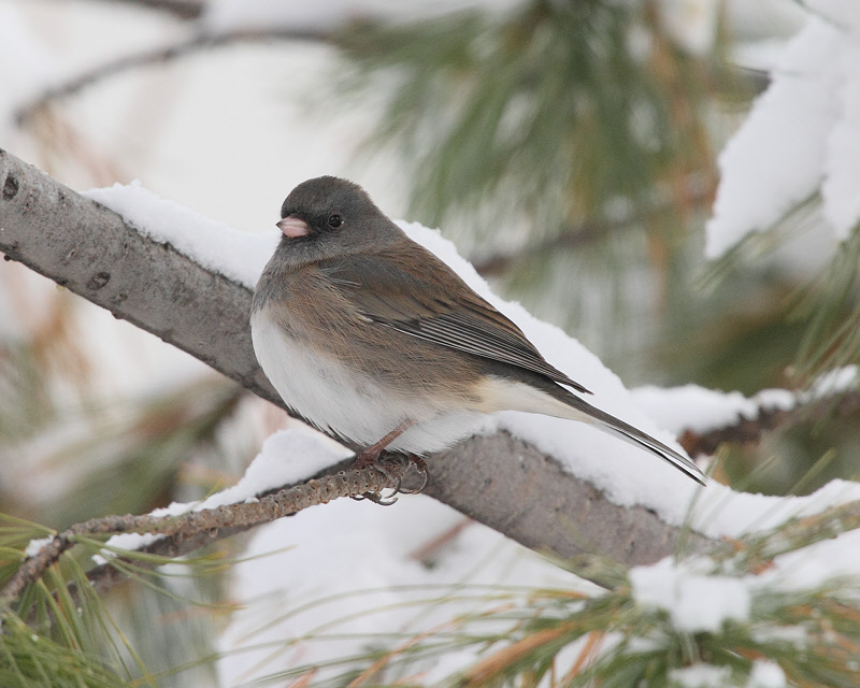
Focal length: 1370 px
Sanity check: how long is the dark-eyed junco at 396,334 really?
a) 134 mm
b) 289 mm
a

